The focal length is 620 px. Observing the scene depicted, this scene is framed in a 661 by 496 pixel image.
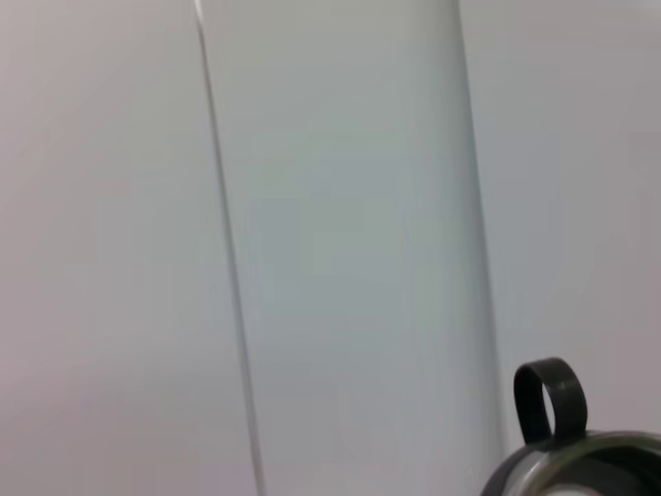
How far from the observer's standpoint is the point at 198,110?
72.6cm

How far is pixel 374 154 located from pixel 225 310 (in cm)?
26.6

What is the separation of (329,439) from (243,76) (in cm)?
46.5

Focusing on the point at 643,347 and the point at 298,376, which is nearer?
the point at 643,347

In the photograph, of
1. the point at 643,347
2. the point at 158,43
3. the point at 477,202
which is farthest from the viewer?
the point at 477,202

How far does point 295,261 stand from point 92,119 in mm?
281

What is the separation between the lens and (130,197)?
0.715m

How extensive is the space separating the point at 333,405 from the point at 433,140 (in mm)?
361

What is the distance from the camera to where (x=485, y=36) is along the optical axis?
706mm

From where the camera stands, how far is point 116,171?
2.326 feet

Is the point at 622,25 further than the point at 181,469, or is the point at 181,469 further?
the point at 181,469

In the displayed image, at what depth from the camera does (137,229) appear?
2.360 ft

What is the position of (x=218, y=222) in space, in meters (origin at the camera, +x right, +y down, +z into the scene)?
(-0.140, -0.033, 0.743)

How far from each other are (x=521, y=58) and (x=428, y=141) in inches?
6.35

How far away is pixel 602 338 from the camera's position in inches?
23.07

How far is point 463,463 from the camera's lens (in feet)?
2.830

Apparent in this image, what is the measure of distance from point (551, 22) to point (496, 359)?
436 millimetres

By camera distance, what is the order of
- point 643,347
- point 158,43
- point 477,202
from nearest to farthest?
point 643,347
point 158,43
point 477,202

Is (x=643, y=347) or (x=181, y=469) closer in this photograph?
(x=643, y=347)

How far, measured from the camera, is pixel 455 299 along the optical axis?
83.1 centimetres

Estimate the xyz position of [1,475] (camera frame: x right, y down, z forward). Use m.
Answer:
(-0.375, 0.253, 0.705)

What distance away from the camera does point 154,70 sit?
0.710 meters

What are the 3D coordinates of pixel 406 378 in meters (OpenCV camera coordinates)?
(0.092, 0.170, 0.828)
